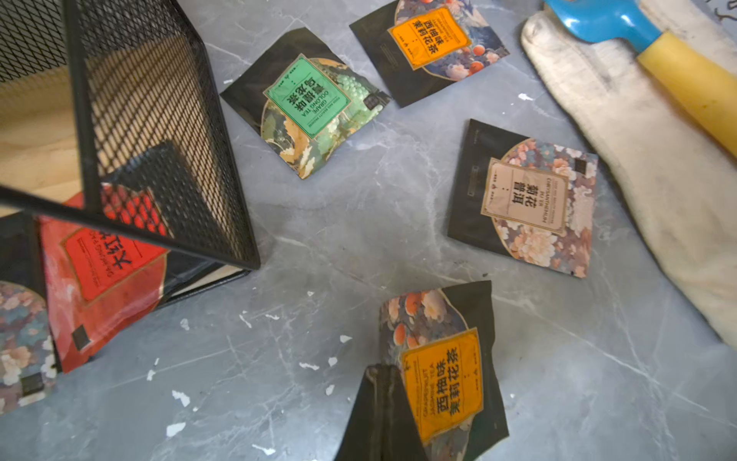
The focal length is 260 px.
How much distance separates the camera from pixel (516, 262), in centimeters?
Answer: Looks like 16 centimeters.
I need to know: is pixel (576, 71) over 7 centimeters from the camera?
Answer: yes
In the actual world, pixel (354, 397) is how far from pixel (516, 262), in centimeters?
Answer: Close to 12 centimeters.
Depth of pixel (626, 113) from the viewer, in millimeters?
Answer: That's 180 millimeters.
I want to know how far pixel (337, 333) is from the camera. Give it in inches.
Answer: The depth is 6 inches.
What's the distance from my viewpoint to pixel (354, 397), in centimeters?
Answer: Estimated at 14 centimeters.
